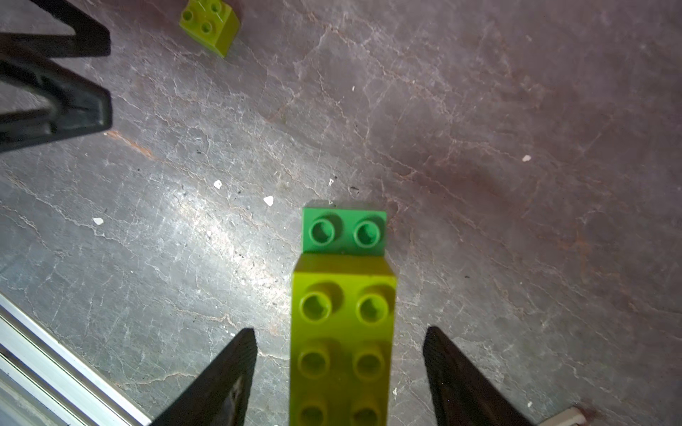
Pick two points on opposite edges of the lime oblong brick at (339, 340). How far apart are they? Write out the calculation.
True span ~ 3.0 cm
Edge pixels: (291, 338), (391, 343)
Span in pixels = sqrt((391 - 291)**2 + (343 - 338)**2) = 100 px
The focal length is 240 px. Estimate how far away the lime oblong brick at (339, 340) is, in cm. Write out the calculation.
Depth = focal length * true span / span in pixels = 240 * 3.0 / 100 = 7.2 cm
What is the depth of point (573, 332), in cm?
24.0
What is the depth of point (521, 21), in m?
0.211
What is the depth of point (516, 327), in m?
0.238
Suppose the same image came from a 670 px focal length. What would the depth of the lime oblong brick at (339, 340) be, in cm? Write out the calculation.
Depth = focal length * true span / span in pixels = 670 * 3.0 / 100 = 20.1 cm
